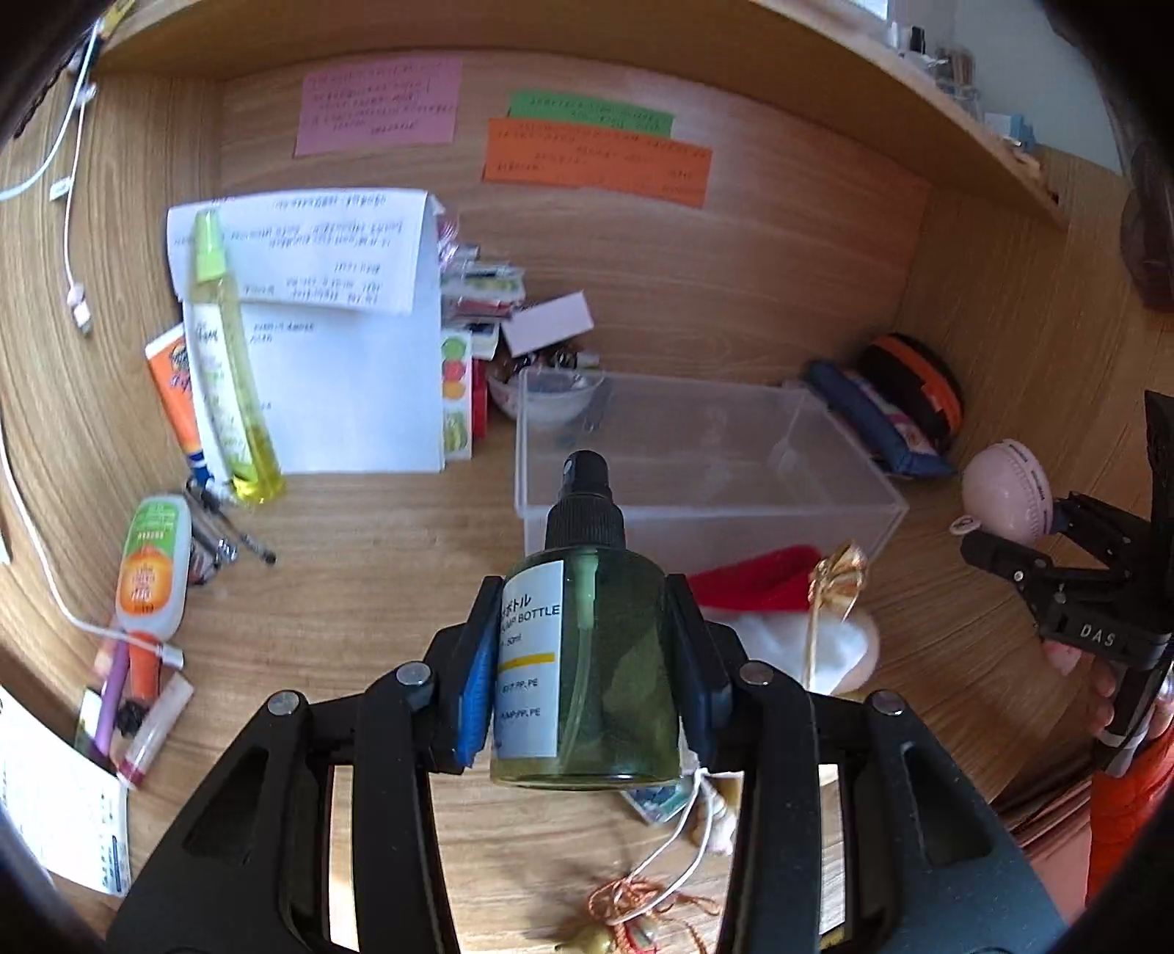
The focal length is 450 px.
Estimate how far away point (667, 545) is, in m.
0.24
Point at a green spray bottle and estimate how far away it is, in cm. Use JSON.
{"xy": [585, 710], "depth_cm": 7.5}
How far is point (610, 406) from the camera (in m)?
0.36
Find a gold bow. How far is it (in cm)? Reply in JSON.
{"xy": [841, 574], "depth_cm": 17.2}
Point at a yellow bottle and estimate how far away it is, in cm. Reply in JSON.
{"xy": [226, 372], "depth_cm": 21.8}
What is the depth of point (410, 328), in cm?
27.3
